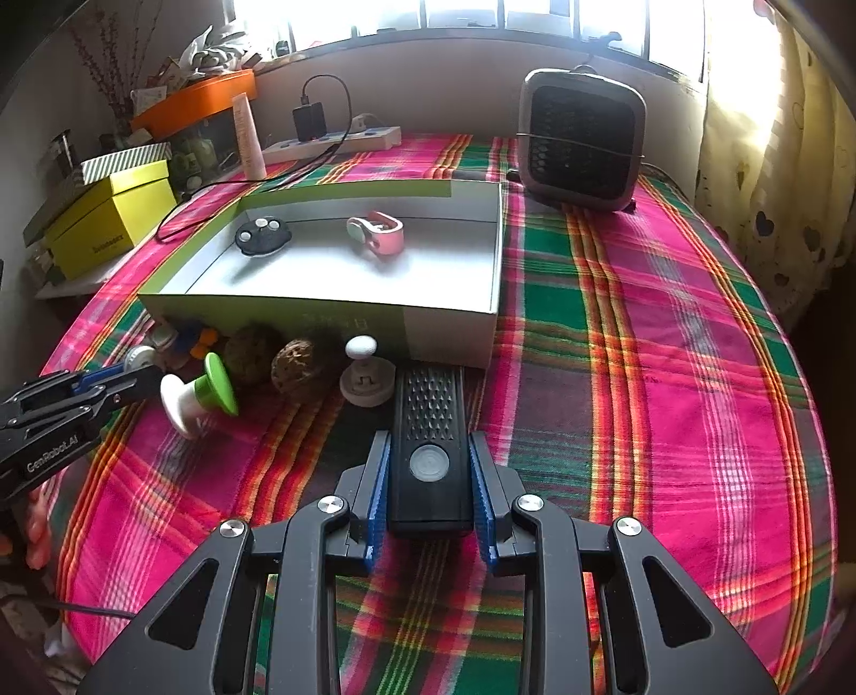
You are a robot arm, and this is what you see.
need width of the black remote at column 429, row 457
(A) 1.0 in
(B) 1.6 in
A
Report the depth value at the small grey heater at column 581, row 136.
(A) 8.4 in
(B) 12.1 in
A
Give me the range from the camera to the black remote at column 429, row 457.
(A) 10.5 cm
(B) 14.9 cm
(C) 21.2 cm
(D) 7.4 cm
A
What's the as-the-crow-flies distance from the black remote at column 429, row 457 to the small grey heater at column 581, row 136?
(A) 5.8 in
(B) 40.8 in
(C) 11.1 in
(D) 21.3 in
C
